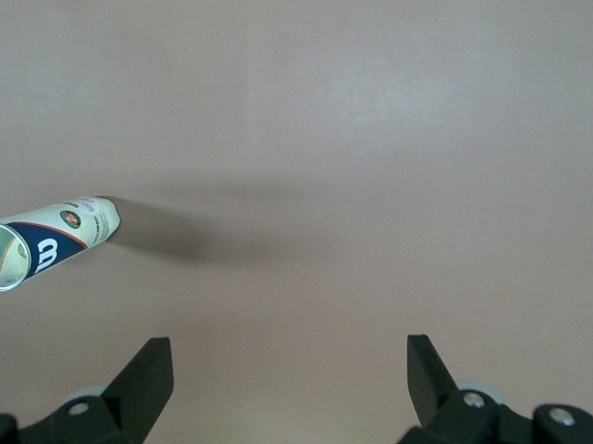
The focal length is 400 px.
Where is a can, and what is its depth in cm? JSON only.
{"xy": [28, 243], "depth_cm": 42.1}
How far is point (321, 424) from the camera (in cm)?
67.5
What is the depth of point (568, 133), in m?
0.597
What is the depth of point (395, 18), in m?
0.574
